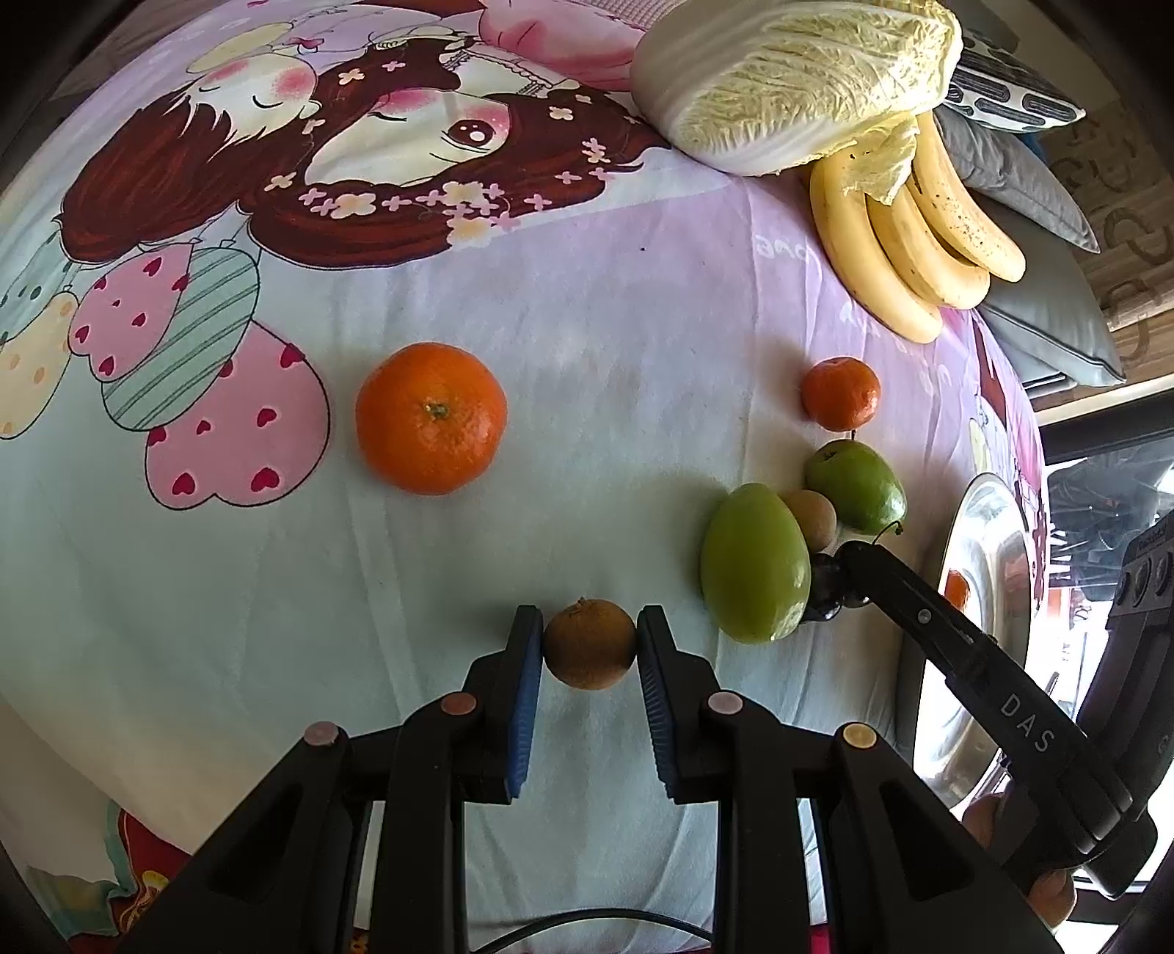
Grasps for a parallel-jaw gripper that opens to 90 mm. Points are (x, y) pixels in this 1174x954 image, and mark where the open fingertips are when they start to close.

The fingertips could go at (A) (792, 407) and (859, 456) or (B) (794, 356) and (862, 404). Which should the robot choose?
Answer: B

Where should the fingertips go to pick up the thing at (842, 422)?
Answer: [[783, 362], [869, 431]]

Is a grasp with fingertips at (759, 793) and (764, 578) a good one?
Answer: No

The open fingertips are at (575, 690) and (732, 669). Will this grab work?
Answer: No

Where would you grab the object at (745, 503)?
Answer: [[733, 657], [751, 471]]

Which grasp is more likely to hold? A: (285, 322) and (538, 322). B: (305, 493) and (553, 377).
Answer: B

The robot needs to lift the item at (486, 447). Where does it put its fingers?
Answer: [[326, 428], [536, 433]]

